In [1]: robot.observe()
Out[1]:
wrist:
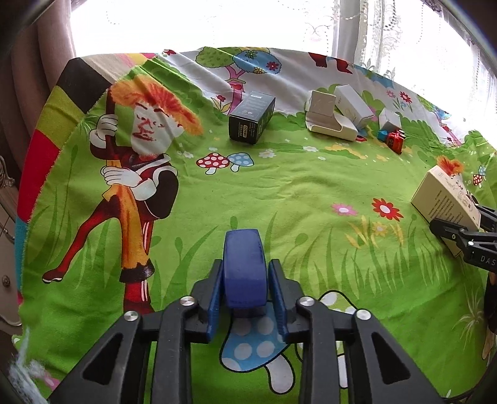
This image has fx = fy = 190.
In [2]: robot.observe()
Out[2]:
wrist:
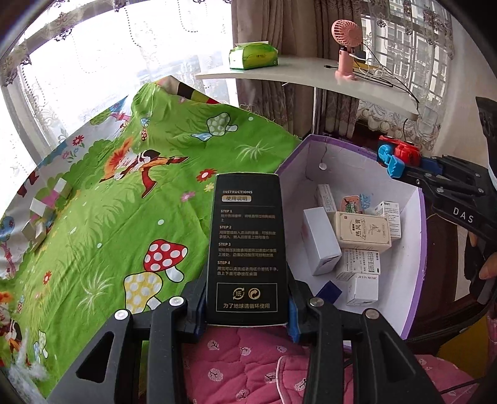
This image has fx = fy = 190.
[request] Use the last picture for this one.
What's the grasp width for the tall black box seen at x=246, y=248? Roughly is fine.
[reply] 4 centimeters
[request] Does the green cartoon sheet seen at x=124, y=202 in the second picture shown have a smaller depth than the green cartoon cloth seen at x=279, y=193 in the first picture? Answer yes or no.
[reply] no
